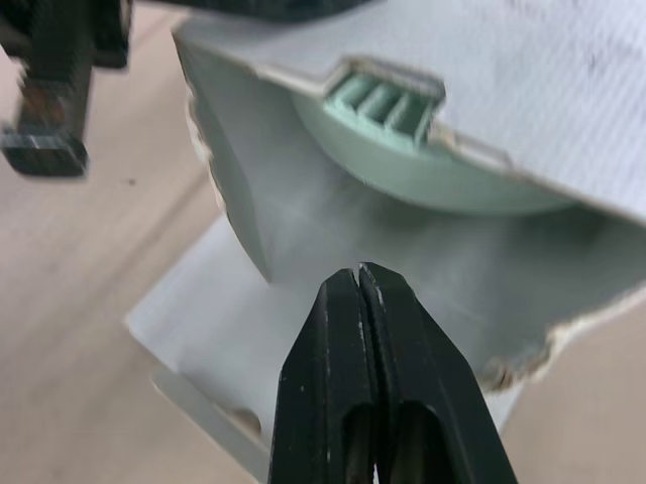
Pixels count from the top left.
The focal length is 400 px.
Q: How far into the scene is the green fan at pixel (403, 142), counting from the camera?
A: Close to 4.0 inches.
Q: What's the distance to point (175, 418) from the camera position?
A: About 6.0 inches.
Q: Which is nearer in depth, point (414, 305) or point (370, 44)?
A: Point (414, 305) is nearer.
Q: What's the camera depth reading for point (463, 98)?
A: The camera is 3.6 inches from point (463, 98).
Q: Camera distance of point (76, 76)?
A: Maybe 3.6 inches.
